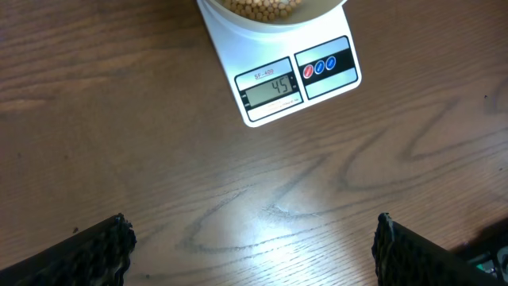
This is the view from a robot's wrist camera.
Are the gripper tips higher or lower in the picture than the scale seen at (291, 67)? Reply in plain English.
In the picture, the gripper tips appear lower than the scale seen at (291, 67).
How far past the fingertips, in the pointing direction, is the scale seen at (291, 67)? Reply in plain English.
22.8 cm or so.
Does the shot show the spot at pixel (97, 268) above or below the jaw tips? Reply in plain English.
In the shot, the spot at pixel (97, 268) is below the jaw tips.
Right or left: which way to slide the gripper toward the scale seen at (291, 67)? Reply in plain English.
I'd say right.
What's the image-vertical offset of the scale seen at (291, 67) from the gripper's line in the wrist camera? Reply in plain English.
About 2.0 cm up.
